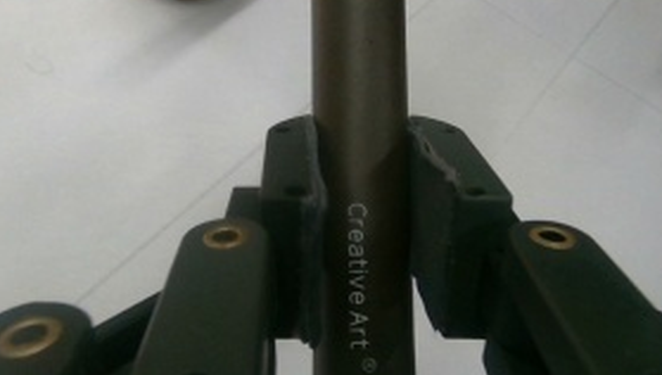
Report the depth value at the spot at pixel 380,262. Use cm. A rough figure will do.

10 cm

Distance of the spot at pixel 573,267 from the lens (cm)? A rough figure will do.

7 cm

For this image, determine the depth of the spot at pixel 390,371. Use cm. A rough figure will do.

9 cm

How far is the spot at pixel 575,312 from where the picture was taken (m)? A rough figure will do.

0.06 m

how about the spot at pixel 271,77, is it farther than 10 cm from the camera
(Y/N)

Y

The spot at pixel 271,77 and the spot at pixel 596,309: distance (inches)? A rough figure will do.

9 in

